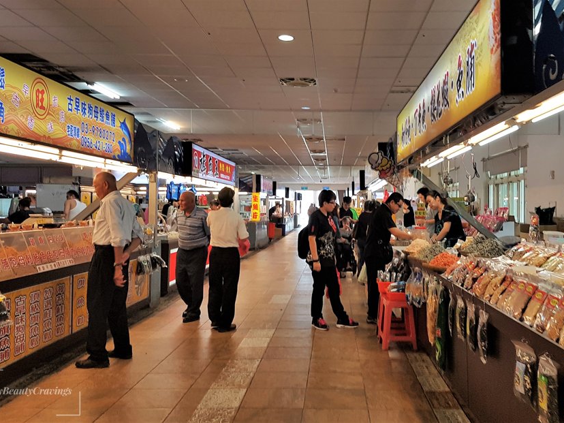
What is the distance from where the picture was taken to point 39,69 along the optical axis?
8387 mm

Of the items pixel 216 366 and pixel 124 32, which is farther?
pixel 124 32

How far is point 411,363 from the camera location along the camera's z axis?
13.6 ft

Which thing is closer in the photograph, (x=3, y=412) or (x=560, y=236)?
(x=3, y=412)

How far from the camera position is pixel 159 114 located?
11.3 m

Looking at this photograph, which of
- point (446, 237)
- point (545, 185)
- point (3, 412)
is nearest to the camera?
point (3, 412)

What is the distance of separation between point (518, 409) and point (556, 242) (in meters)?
1.76

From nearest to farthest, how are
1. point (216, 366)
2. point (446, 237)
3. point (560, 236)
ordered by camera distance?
point (216, 366) < point (560, 236) < point (446, 237)

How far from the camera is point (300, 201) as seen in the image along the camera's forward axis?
43620 millimetres

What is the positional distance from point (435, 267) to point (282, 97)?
21.6 feet

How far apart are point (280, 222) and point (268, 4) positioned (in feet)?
61.0

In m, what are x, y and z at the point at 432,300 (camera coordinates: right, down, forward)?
(1.20, 0.71, 3.64)

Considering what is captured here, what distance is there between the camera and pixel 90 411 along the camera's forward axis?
126 inches

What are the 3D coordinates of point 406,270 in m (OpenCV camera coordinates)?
(1.33, 0.62, 4.86)

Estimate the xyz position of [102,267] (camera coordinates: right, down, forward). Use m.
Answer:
(-1.55, 0.48, 4.07)

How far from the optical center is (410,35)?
20.7ft

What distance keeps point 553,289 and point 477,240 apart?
73.0 inches

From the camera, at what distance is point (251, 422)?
119 inches

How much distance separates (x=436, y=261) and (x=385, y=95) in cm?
619

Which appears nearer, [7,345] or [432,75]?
[7,345]

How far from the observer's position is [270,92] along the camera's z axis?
932 centimetres

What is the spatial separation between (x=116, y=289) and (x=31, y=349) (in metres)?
0.79

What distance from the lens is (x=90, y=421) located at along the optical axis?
120 inches
